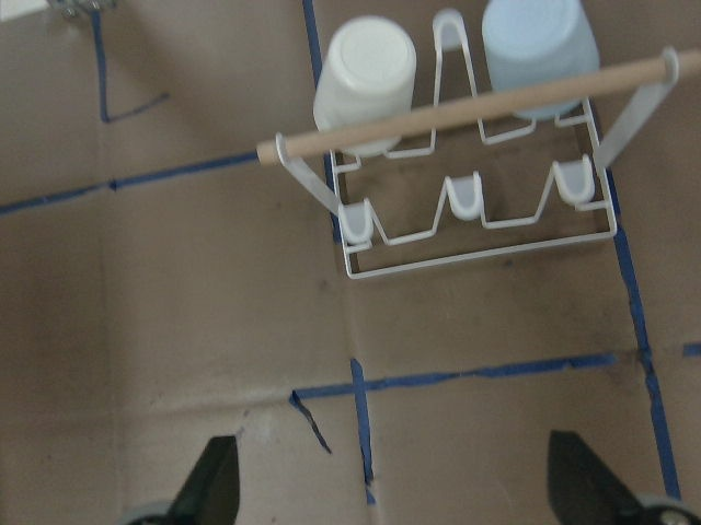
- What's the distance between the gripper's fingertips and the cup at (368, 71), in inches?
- Approx. 10.5 in.
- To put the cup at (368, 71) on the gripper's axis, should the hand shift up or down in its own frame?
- Up.
